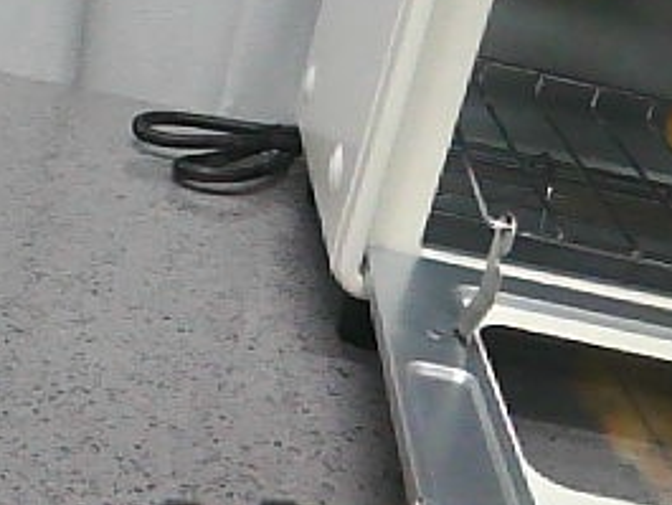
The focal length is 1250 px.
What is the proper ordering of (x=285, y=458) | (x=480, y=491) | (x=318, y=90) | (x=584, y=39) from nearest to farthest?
1. (x=480, y=491)
2. (x=285, y=458)
3. (x=318, y=90)
4. (x=584, y=39)

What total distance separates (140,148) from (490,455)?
31.8 centimetres

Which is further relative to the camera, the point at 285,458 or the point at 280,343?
the point at 280,343

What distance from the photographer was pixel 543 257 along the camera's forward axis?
17.88 inches

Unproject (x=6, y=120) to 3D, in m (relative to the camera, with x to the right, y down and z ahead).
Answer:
(-0.155, -0.062, 0.578)

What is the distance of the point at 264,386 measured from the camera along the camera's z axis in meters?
0.40

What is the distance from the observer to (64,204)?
0.50 metres

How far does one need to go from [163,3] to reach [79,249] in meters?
0.23

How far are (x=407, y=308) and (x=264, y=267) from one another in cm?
11.8

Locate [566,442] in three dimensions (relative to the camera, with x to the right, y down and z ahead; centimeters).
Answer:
(7.4, 6.1, 41.1)

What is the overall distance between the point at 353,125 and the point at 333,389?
0.09 metres

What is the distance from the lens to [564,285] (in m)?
0.43

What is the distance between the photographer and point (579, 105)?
0.63 m

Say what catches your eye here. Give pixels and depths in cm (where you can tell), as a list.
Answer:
- oven [399,62]: 39.1 cm
- black power cord [214,145]

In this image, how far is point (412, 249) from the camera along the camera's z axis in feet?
1.38

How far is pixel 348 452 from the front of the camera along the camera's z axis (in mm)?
372

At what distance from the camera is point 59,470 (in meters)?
0.32

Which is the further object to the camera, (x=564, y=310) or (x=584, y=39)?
(x=584, y=39)
